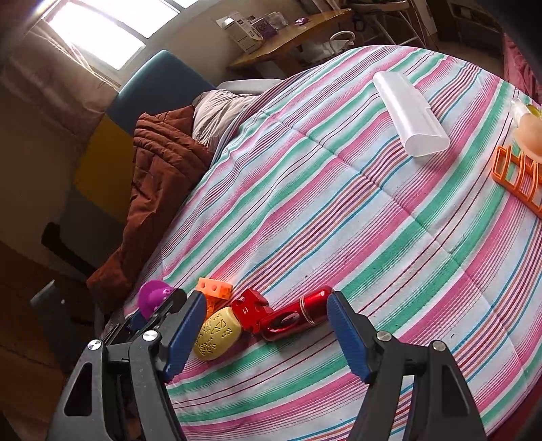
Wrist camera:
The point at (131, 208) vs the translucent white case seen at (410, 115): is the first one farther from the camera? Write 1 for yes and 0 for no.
1
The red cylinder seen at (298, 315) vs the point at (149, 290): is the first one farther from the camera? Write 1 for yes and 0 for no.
0
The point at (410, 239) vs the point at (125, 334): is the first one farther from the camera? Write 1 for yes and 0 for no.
0
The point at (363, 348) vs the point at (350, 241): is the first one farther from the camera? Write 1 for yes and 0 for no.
0
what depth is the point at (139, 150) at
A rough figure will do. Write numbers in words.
Four hundred thirty millimetres
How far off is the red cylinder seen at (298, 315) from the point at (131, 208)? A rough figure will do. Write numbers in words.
Four hundred thirty-two millimetres
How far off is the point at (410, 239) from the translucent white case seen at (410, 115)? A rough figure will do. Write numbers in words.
One hundred twenty-seven millimetres
